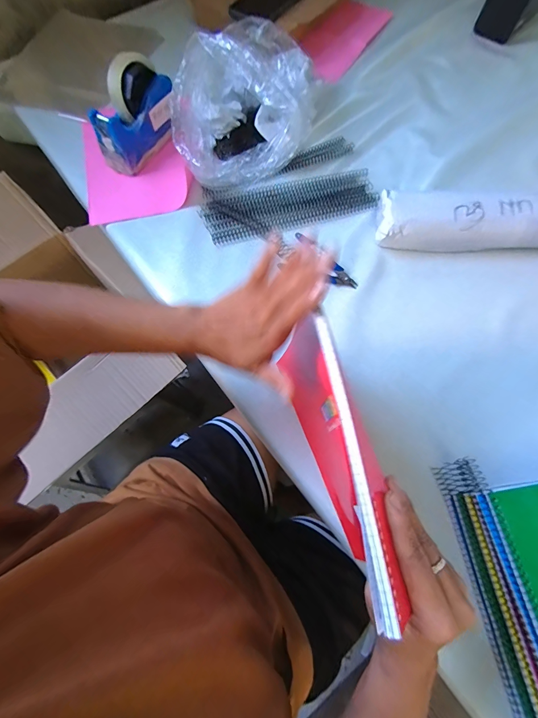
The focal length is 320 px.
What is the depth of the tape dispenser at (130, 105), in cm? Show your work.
Edges: (130, 52), (130, 175)
Actual size ≈ 20.5 cm
Size in the image = 175 − 52 = 123 px
Depth = focal length × actual size / size in the image = 320 × 20.5 / 123 = 53.3 cm
